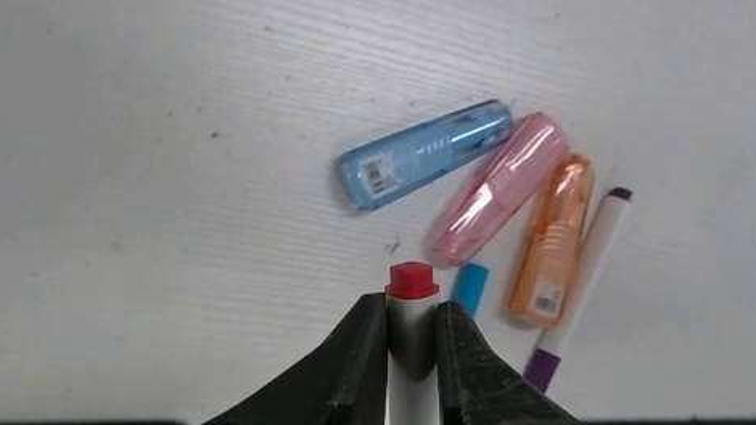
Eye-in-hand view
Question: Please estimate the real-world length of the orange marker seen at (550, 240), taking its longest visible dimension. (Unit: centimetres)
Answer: Around 8.5cm.

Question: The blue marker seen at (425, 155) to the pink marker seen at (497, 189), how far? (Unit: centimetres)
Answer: Around 3.9cm.

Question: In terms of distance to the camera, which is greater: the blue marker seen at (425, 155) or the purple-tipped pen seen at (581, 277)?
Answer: The purple-tipped pen.

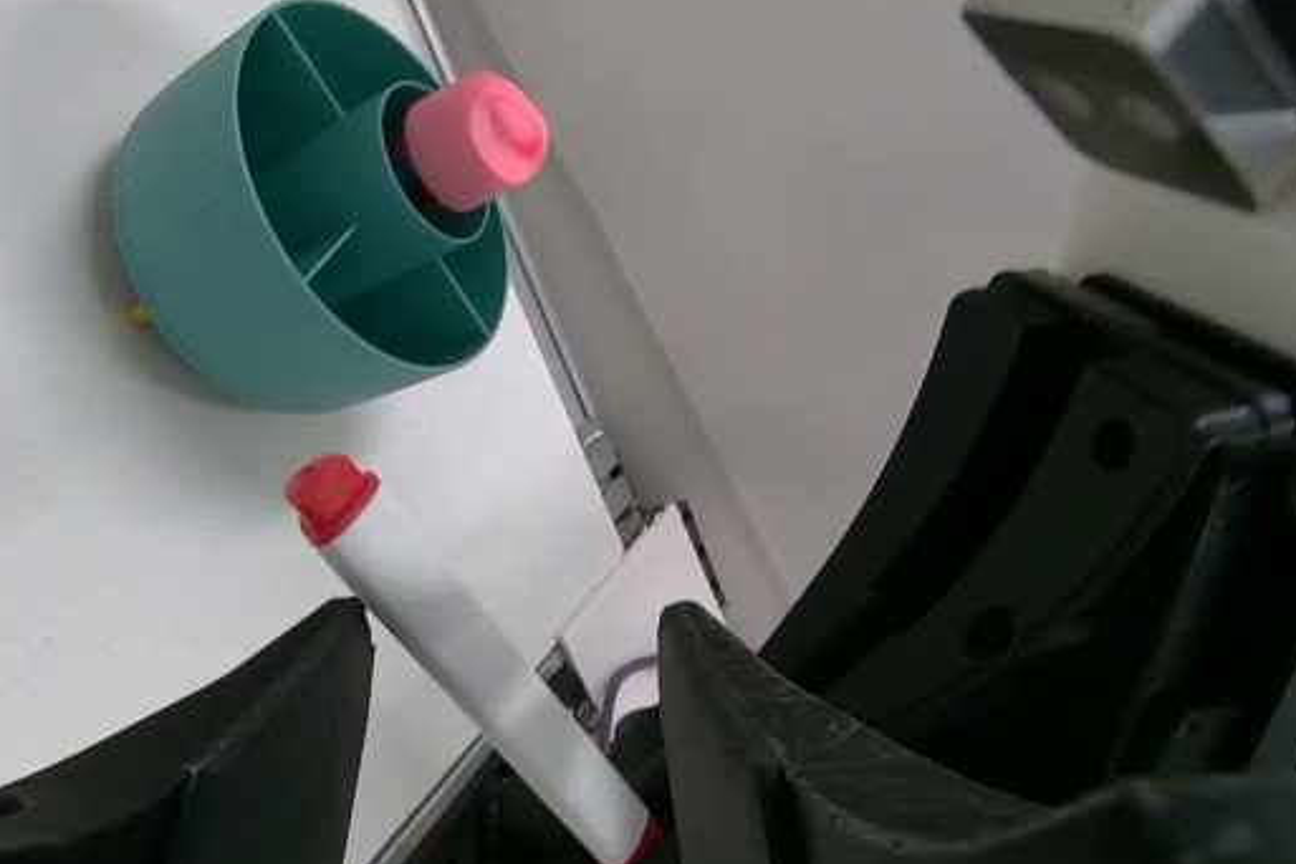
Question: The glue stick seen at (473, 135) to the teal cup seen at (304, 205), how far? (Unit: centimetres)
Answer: Around 7.4cm.

